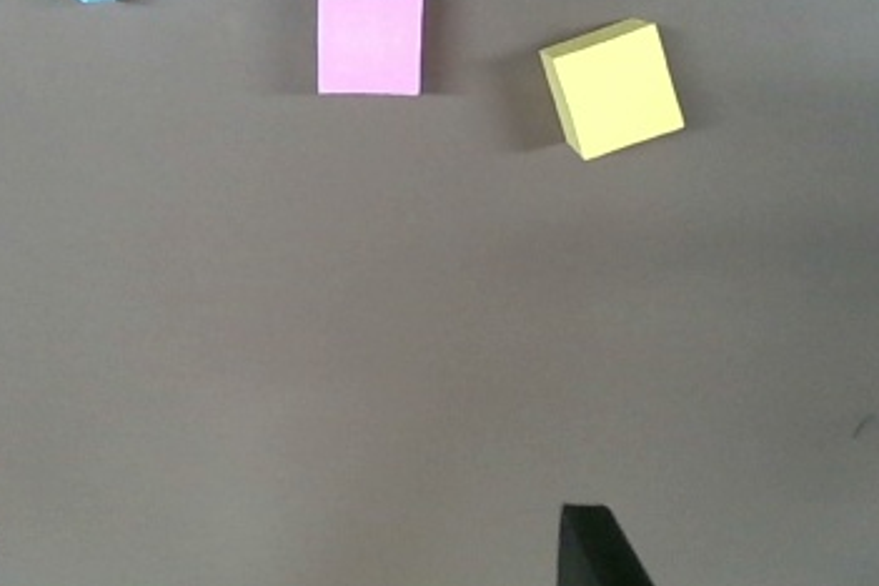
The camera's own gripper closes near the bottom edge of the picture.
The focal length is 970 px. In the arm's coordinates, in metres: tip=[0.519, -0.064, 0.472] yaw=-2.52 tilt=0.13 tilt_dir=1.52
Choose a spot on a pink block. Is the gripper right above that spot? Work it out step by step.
Pink block: pixel (366, 21)
Spot straight below the gripper: (379, 146)
Offset right in the image: about -0.003 m
Offset up in the image: about 0.081 m
Image right, in the arm's axes = (cos(yaw), sin(yaw)) = (cos(-2.52), sin(-2.52)) = (-0.813, -0.582)
Image up, in the arm's axes = (-sin(yaw), cos(yaw)) = (0.582, -0.813)
Move = offset right * image right + offset up * image up = -0.003 * (-0.813, -0.582) + 0.081 * (0.582, -0.813) = (0.050, -0.064) m
New position = tip + move = (0.519, -0.064) + (0.050, -0.064) = (0.569, -0.128) m
Distance to move = sqrt(0.050^2 + (-0.064)^2) = 0.081 m
Lined up (within 0.02 m)? 0.081 >= 0.02, so no
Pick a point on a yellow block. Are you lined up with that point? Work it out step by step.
Yellow block: pixel (612, 88)
Spot straight below the gripper: (379, 146)
Offset right in the image: about 0.137 m
Offset up in the image: about 0.041 m
Image right, in the arm's axes = (cos(yaw), sin(yaw)) = (cos(-2.52), sin(-2.52)) = (-0.813, -0.582)
Image up, in the arm's axes = (-sin(yaw), cos(yaw)) = (0.582, -0.813)
Move = offset right * image right + offset up * image up = 0.137 * (-0.813, -0.582) + 0.041 * (0.582, -0.813) = (-0.088, -0.113) m
New position = tip + move = (0.519, -0.064) + (-0.088, -0.113) = (0.431, -0.177) m
Distance to move = sqrt((-0.088)^2 + (-0.113)^2) = 0.143 m
Lined up (within 0.02 m)? 0.143 >= 0.02, so no
